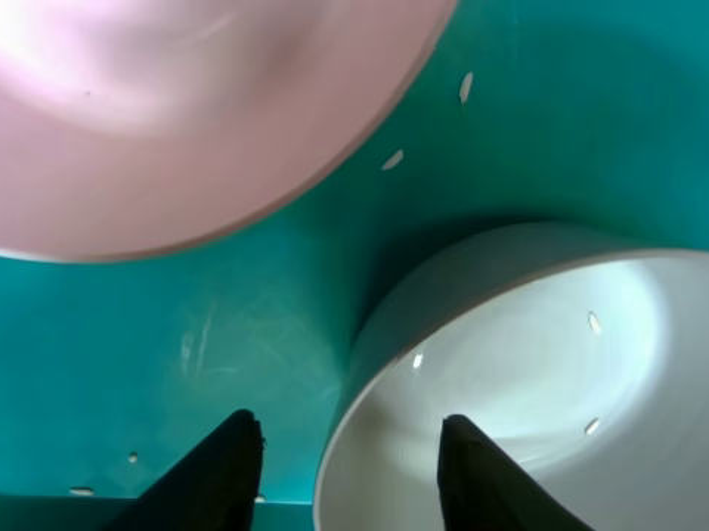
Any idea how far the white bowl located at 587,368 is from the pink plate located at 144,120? 142 mm
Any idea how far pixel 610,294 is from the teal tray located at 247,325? 105 mm
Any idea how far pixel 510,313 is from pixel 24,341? 140 mm
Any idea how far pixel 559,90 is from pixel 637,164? 31 mm
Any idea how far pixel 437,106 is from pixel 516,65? 20 mm
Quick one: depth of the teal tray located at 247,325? 138 mm
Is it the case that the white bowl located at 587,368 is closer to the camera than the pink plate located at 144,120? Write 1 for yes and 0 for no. 0
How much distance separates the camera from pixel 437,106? 116 mm
